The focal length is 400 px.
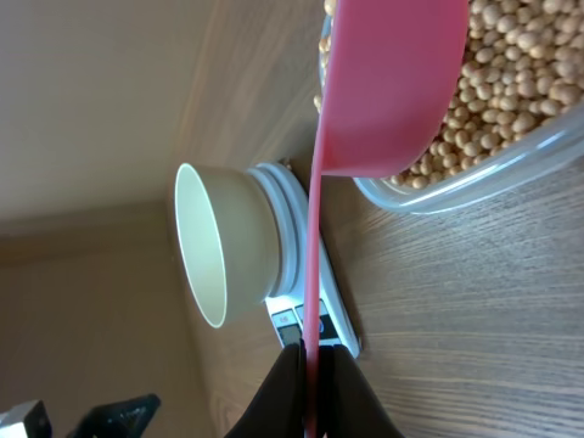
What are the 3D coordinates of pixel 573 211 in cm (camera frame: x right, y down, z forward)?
(13.1, -0.4, 17.4)

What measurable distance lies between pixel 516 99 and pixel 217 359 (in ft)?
2.817

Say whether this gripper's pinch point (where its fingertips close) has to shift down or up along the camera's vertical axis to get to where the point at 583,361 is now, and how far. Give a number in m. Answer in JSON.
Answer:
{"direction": "down", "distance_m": 0.035}

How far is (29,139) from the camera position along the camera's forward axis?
0.732 metres

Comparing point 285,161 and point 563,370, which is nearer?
point 563,370

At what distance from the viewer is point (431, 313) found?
0.878 feet

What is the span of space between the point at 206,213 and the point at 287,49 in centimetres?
20.2

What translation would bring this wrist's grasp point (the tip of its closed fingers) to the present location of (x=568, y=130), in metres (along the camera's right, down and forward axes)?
(0.076, -0.061, 0.016)

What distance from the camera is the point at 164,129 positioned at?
828 mm

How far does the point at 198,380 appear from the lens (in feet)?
3.625

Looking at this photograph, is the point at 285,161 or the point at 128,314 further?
the point at 128,314

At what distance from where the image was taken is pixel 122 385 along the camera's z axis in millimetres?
1041

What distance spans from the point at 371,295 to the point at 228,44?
0.382 meters

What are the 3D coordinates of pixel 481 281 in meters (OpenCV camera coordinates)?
(0.113, 0.037, 0.227)

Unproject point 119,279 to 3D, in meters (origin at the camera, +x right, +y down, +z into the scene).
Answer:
(-0.465, 0.164, 1.102)

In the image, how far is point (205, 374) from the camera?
1.047 metres

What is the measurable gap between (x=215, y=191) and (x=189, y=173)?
0.272ft

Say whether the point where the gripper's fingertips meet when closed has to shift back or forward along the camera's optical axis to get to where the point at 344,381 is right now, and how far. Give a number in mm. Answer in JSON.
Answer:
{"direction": "back", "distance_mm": 23}

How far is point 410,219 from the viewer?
27.1 centimetres

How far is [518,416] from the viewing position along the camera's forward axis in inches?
8.56

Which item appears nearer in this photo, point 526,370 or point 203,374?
point 526,370

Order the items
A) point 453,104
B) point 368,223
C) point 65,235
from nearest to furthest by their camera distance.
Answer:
point 453,104, point 368,223, point 65,235

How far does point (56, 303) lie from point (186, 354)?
356mm

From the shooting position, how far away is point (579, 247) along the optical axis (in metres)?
0.174

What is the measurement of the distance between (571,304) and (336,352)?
15.8 cm

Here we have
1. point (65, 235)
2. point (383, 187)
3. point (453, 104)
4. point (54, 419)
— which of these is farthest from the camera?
point (65, 235)

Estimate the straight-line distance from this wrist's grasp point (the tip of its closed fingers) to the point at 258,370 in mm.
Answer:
584
